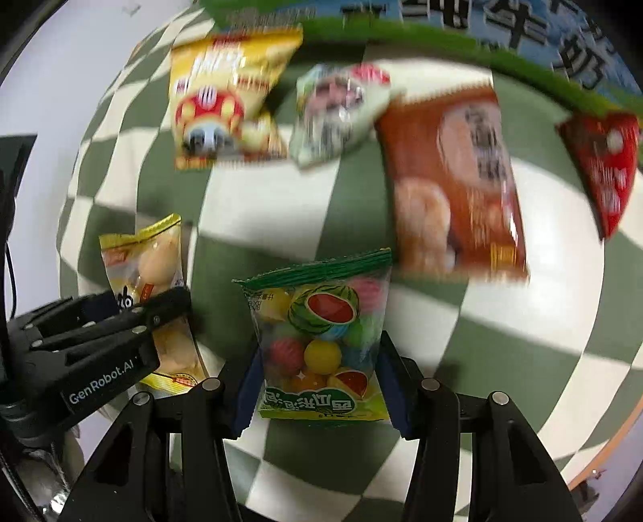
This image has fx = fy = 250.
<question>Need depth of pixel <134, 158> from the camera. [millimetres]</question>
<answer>149 millimetres</answer>
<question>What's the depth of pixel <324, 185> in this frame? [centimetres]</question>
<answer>11.2 centimetres</answer>
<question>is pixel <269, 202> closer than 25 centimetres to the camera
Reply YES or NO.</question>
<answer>YES</answer>
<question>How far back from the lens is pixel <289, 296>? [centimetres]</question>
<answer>9.1 centimetres</answer>
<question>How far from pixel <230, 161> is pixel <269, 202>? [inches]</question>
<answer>1.5 inches</answer>
